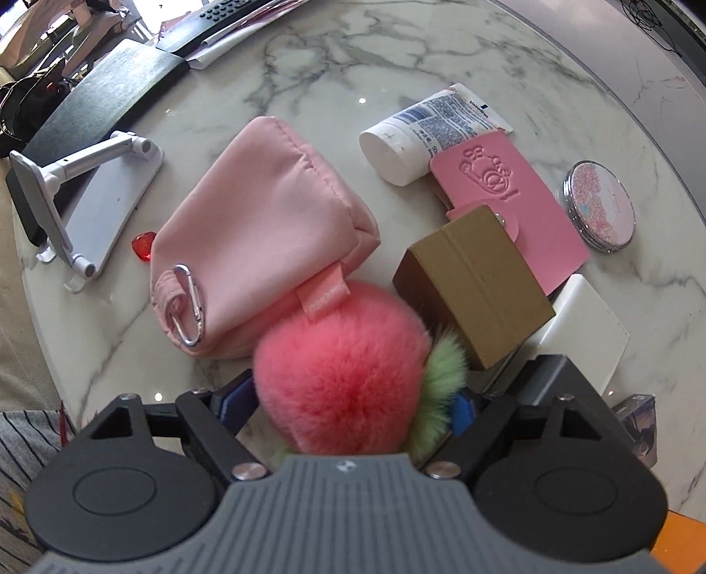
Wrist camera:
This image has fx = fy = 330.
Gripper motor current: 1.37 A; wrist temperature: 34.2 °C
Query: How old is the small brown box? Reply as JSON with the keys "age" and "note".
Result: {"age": null, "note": "The photo can't show how old the box is."}
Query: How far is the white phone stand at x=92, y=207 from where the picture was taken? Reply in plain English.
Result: About 18.4 centimeters from the camera.
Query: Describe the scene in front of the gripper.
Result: A marble-patterned table holds a mix of small personal items, including a soft pink pouch, a fluffy pink ball with a green tuft, a brown box and a white tube. A pink case with an embossed design and a round compact lie to the right, and a white folding stand sits to the left. The dark gripper reaches in from the bottom.
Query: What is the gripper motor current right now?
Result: 1.37 A
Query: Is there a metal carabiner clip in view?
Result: Yes, there is a silver carabiner clip in view.
